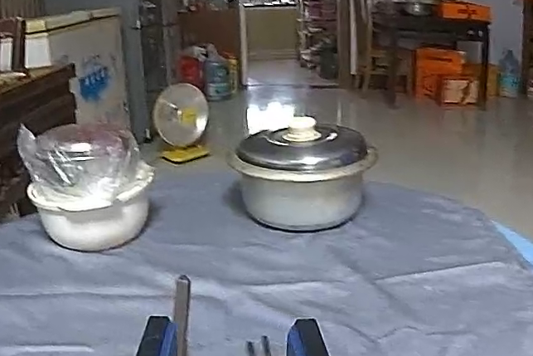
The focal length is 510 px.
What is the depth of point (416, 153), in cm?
285.8
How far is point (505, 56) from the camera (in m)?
4.31
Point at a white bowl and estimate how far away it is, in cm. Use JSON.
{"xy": [100, 228], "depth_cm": 66.9}
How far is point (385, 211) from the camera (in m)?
0.76
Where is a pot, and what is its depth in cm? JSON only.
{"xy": [302, 176], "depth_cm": 66.5}
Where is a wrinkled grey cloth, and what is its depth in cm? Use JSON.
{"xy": [423, 299], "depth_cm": 53.8}
